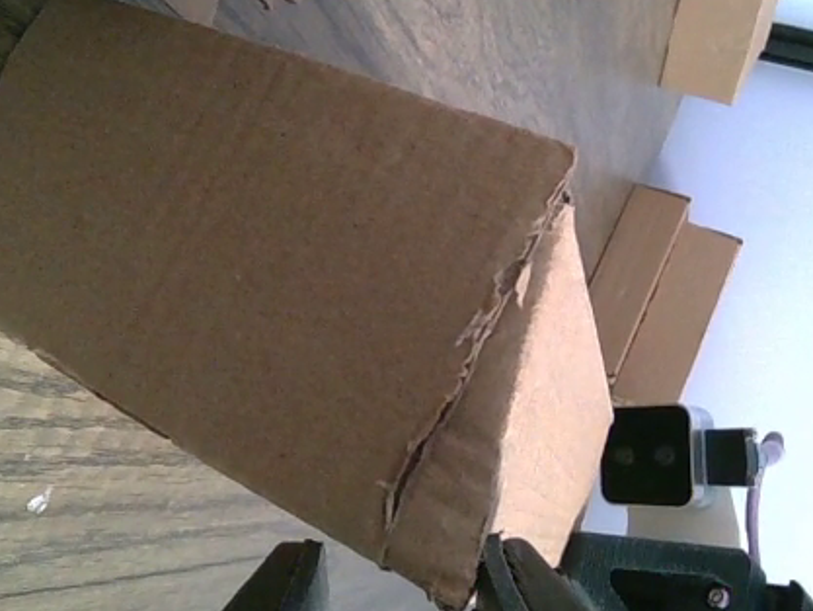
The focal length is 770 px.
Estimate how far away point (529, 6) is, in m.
0.314
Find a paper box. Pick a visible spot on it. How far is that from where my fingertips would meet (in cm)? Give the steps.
Where the fingertips would meet: pixel (402, 584), depth ≈ 9.5 cm
Paper box: pixel (256, 280), depth ≈ 10.2 cm
Forward = object depth − fingertip depth = 10.2 − 9.5 = 0.7 cm
Right of the fingertips ≈ -1.9 cm
Down from the fingertips ≈ -3.8 cm
Straight-line distance = √(forward² + right² + down²) = √(0.7² + (-1.9)² + (-3.8)²) = 4.3 cm
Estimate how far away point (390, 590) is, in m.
0.444
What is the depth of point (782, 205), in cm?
77.7
